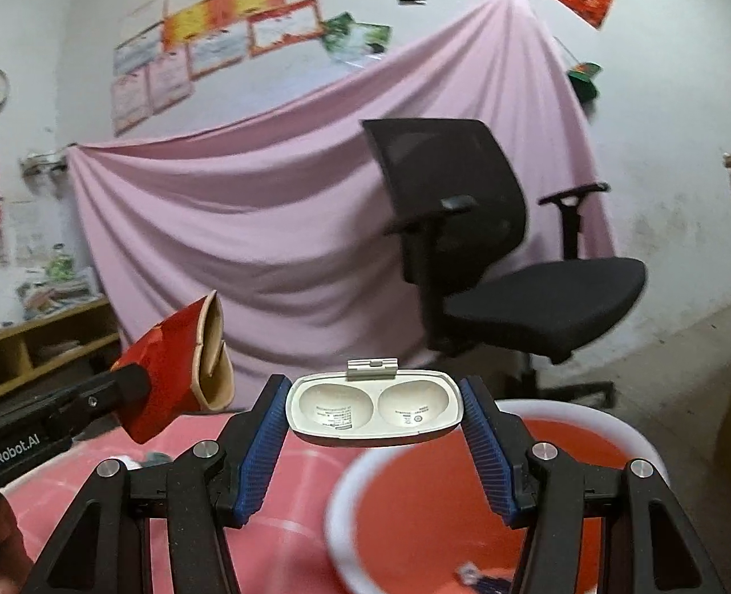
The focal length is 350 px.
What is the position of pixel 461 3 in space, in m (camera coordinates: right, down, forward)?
(0.358, -1.096, 0.931)

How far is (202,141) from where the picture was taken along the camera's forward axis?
1.005 meters

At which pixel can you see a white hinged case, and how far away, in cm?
(374,407), 10.9 cm

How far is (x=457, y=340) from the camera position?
26.34 inches

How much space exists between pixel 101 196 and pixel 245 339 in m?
0.799

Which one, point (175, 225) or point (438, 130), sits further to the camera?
point (175, 225)

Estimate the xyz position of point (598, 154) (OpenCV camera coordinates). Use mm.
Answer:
(861, -521, 1005)

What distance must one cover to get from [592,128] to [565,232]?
1.758ft

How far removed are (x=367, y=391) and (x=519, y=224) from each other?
3.251ft

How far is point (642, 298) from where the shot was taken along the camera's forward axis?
3.598 ft

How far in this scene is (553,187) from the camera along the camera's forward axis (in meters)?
0.995

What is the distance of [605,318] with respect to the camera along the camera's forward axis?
0.506m

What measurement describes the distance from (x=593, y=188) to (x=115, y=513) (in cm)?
99.3

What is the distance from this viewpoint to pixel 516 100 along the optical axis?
95.5cm

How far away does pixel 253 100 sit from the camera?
1.032 meters

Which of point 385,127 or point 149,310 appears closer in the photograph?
point 385,127

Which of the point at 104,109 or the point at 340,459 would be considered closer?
the point at 340,459

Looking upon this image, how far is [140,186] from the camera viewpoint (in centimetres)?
103.0
